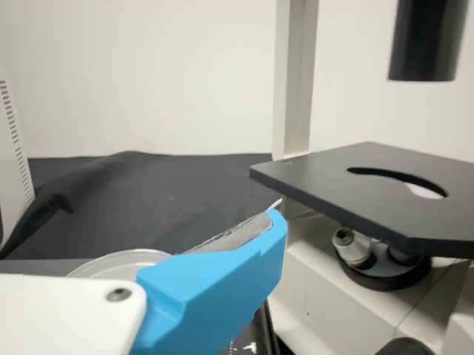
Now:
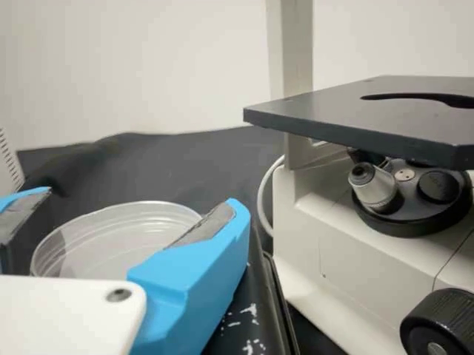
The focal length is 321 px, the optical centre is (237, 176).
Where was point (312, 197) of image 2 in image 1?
[302, 244]
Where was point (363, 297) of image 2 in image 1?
[339, 337]
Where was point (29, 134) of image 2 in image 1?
[35, 144]
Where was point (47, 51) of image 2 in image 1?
[63, 70]
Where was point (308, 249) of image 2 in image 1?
[296, 289]
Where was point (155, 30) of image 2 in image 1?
[167, 61]
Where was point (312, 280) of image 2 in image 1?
[297, 317]
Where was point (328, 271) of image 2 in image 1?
[311, 310]
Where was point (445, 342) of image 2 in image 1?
out of view
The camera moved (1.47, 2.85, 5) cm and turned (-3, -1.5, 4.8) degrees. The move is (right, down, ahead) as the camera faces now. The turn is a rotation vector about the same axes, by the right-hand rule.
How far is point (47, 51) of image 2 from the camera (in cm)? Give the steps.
Match in image 1: (63, 70)
Lens distortion: small
With the camera's turn undone = (63, 70) rotated by (3, 1.5, -4.8) degrees = (62, 67)
Disparity in y = 67 - 51 = 16 px
Pixels from centre = 67 - 176 = -109 px
Depth = (focal length · move down - pixels from centre · move ahead) / disparity = (321 · 2.85 - (-109) · 5) / 16 = (914.85 - (-545)) / 16 = 1459.85 / 16 = 91.2 cm
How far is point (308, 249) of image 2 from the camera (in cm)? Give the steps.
Match in image 1: (296, 289)
Lens distortion: small
With the camera's turn undone = (296, 289) rotated by (3, 1.5, -4.8) degrees = (312, 265)
Disparity in y = 265 - 249 = 16 px
Pixels from centre = 265 - 176 = 89 px
Depth = (focal length · move down - pixels from centre · move ahead) / disparity = (321 · 2.85 - 89 · 5) / 16 = (914.85 - 445) / 16 = 469.85 / 16 = 29.4 cm
